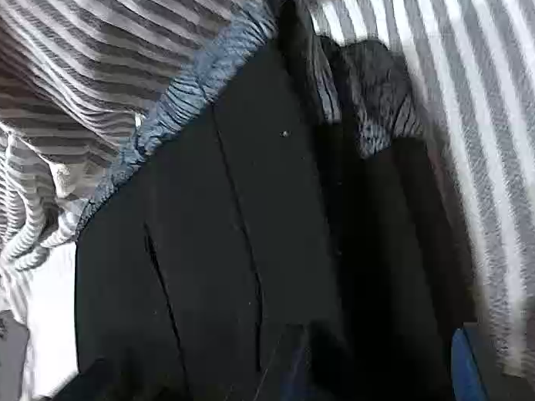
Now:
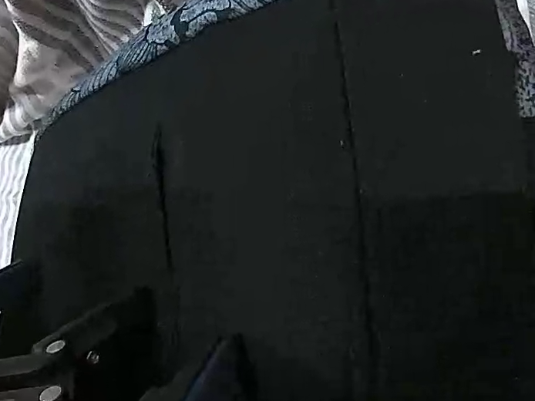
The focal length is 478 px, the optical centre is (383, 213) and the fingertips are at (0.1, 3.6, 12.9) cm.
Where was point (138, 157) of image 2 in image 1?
[141, 253]
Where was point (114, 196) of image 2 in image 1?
[135, 286]
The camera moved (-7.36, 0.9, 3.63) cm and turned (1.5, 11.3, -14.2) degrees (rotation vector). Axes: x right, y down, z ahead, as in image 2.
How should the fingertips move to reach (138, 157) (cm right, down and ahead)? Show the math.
Match in image 1: (141, 253)
Lens distortion: too large to triangulate
Depth by eye: about 15.2 cm
Right of the camera: about -8.6 cm
Down from the camera: about -2.0 cm
Offset = (right, down, depth) - fingertips = (-8.6, -2.0, 15.2) - (0.1, 3.6, 12.9) = (-8.7, -5.6, 2.3) cm
Between the fingers? no
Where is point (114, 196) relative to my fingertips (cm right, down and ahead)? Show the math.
Match in image 1: (135, 286)
Lens distortion: too large to triangulate
Depth by eye: about 15.4 cm
Right of the camera: about -9.8 cm
Down from the camera: about -0.6 cm
Offset = (right, down, depth) - fingertips = (-9.8, -0.6, 15.4) - (0.1, 3.6, 12.9) = (-9.9, -4.2, 2.5) cm
Between the fingers? no
